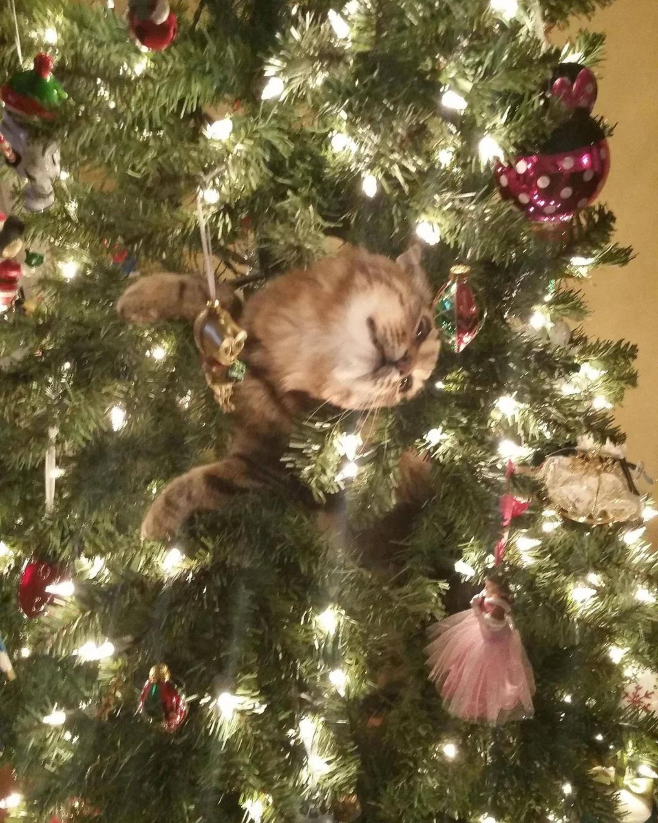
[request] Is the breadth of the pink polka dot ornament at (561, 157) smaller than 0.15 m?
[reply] yes
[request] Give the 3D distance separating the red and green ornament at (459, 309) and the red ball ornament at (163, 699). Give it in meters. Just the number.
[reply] 0.336
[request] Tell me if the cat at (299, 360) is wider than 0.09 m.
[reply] yes
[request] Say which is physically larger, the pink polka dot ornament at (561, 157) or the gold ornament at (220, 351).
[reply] pink polka dot ornament
